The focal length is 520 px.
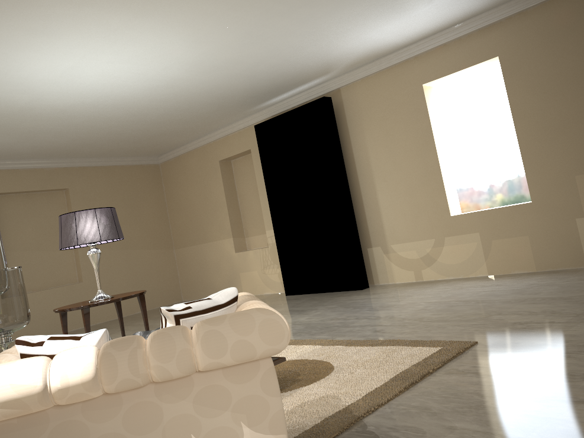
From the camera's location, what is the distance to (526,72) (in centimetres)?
448

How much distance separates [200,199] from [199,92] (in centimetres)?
265

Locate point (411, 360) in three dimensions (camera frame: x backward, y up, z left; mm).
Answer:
(-2609, -692, -585)

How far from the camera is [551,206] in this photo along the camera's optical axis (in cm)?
449

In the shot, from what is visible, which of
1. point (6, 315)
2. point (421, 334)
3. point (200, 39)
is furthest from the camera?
point (200, 39)

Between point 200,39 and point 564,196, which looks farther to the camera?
point 564,196

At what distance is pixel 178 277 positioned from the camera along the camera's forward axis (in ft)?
27.7

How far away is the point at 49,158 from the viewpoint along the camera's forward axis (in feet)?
23.6

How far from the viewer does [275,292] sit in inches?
274

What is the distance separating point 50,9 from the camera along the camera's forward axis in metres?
3.18

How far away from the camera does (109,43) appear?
12.6 feet

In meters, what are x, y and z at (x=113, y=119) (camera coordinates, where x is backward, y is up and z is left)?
(-5.87, 1.12, 2.02)

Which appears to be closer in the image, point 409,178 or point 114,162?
point 409,178

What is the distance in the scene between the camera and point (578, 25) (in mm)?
4165

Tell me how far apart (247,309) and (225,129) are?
6002 millimetres

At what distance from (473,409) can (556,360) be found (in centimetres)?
60

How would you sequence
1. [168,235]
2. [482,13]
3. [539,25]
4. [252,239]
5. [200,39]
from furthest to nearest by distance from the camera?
[168,235], [252,239], [482,13], [539,25], [200,39]

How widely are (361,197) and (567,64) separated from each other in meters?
2.41

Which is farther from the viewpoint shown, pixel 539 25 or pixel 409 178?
pixel 409 178

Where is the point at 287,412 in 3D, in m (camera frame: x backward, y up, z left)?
(-2.20, -0.79, 0.02)

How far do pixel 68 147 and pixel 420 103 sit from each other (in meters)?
4.47

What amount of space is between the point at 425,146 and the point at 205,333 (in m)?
4.30

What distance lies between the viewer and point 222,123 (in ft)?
23.0
